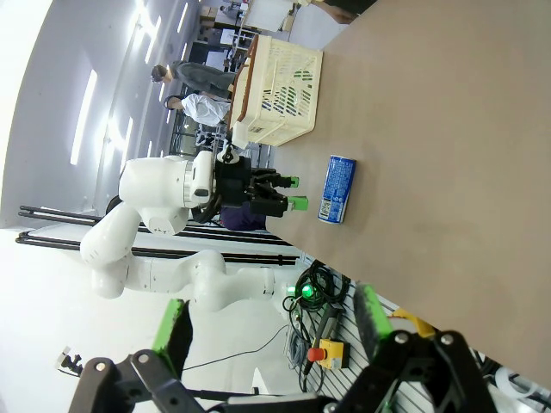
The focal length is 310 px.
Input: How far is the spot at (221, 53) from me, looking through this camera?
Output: It's about 196.0 inches away.
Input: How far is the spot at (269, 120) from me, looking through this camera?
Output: It's about 31.5 inches away.
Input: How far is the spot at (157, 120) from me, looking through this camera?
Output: It's about 177.6 inches away.
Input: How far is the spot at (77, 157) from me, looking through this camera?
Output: It's about 100.4 inches away.
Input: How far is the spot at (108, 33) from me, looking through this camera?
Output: It's about 100.4 inches away.
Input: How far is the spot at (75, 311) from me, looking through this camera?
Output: It's about 52.1 inches away.
